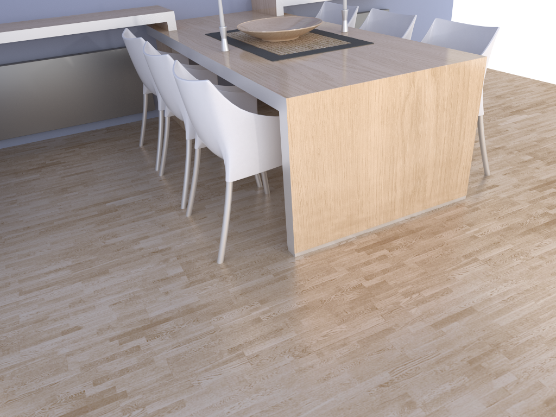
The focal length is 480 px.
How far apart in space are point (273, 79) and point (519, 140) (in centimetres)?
191

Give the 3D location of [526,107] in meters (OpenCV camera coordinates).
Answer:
(1.87, -0.76, 3.62)

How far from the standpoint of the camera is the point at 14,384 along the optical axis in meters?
1.60

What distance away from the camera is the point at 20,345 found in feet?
5.77

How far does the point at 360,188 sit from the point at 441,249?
0.44 m

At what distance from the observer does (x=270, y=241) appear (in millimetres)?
2254

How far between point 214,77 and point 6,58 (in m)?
1.61

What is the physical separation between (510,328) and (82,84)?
321 centimetres

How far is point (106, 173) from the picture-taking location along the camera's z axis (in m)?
3.05

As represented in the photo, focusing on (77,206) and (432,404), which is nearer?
(432,404)

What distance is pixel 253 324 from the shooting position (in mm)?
1780

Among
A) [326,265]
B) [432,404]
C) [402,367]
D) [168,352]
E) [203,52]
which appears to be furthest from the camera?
[203,52]

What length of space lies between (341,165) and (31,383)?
4.58 feet

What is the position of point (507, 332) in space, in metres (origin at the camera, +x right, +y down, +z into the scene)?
(0.80, 0.43, 1.67)

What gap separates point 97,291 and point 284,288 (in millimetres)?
783

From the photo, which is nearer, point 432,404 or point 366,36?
point 432,404

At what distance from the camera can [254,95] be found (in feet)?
6.70

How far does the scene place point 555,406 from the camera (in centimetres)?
140

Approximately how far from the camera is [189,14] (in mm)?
3743

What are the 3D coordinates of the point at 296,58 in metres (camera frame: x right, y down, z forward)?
(0.09, -0.73, 2.33)

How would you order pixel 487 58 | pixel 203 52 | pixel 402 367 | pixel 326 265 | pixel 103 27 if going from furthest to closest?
pixel 103 27 > pixel 203 52 > pixel 487 58 > pixel 326 265 > pixel 402 367

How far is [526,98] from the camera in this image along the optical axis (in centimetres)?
381

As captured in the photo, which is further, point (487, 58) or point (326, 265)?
point (487, 58)
